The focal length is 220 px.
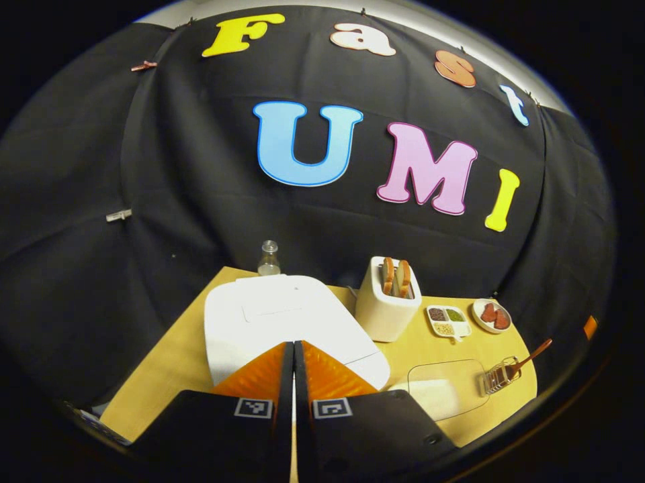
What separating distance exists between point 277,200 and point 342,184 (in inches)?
8.25

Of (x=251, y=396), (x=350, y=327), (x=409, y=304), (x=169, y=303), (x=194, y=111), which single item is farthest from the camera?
(x=169, y=303)

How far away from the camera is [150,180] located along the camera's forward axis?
0.548 meters

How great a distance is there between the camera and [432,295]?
80.8 centimetres

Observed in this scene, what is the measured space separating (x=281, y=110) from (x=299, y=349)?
691 mm

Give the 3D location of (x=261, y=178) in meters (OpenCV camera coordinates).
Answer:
(-0.185, -0.228, 0.628)

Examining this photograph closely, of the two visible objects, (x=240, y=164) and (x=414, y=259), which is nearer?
(x=240, y=164)

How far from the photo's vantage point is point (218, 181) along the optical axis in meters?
0.597

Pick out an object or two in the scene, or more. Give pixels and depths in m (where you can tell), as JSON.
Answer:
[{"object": "white rice cooker", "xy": [289, 322]}, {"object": "toaster", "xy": [388, 305], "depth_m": 0.436}, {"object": "glass bottle", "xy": [269, 258]}]

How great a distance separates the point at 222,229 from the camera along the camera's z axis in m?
0.648

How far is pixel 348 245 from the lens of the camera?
2.364ft

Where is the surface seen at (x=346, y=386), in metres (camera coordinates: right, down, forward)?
(0.016, 0.084, 0.087)

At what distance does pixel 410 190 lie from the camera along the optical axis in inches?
25.75

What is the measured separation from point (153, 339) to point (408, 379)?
3.421 ft

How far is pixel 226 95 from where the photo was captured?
494mm

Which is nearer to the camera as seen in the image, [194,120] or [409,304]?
[409,304]

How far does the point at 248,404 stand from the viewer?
59 millimetres

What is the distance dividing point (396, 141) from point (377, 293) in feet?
1.690
